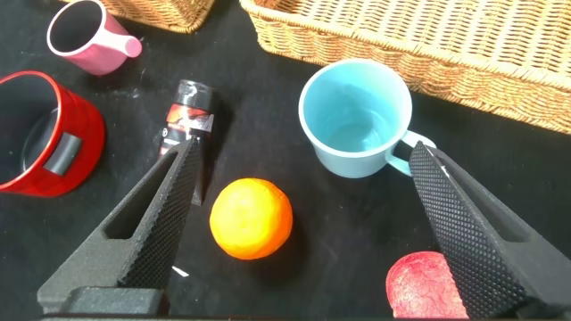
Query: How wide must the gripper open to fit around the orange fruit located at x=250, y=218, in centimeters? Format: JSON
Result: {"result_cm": 6.7}
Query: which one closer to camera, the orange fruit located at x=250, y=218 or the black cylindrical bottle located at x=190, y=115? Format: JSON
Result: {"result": "orange fruit"}
